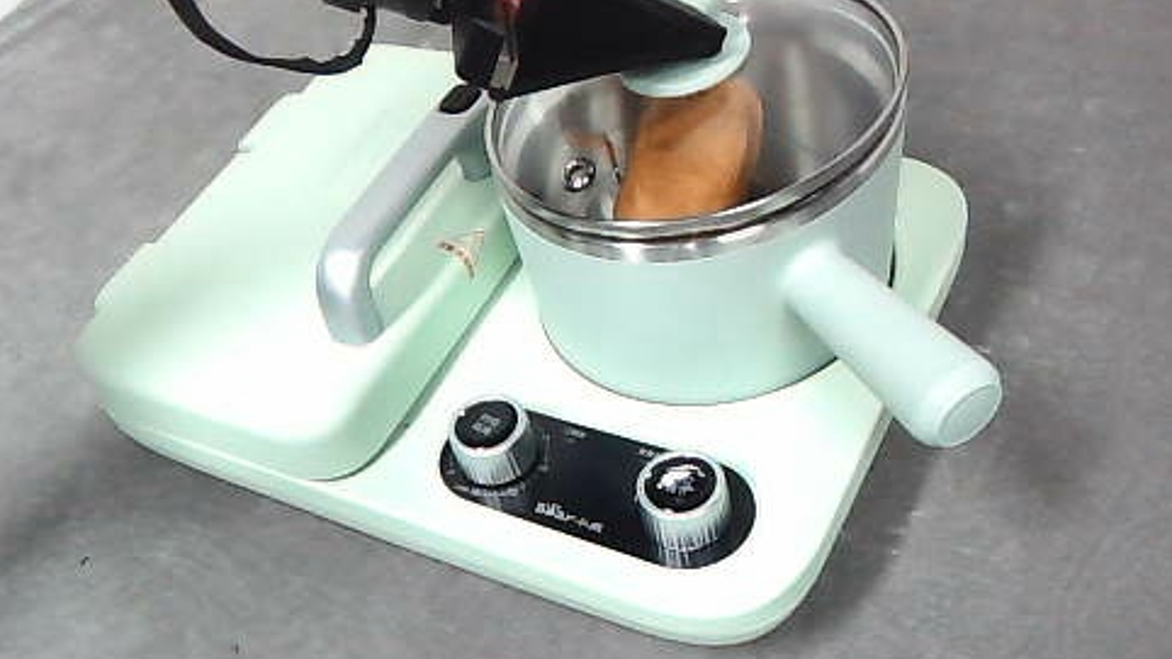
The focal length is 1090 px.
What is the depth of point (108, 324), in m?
0.514
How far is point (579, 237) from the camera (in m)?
0.392
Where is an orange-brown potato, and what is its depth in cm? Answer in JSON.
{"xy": [696, 144], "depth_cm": 40.7}
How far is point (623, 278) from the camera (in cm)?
39.4
